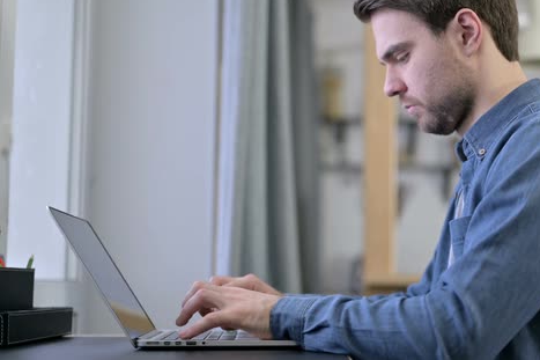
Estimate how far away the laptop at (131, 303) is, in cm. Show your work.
Opposite edges: (48, 206), (290, 346)
Physical size ≈ 36.5 cm
Apparent size = √((290 − 48)² + (346 − 206)²) = 280 px
Focal length ≈ 890 px
Distance from the camera = focal length × physical size / apparent size = 890 × 36.5 / 280 = 116.0 cm
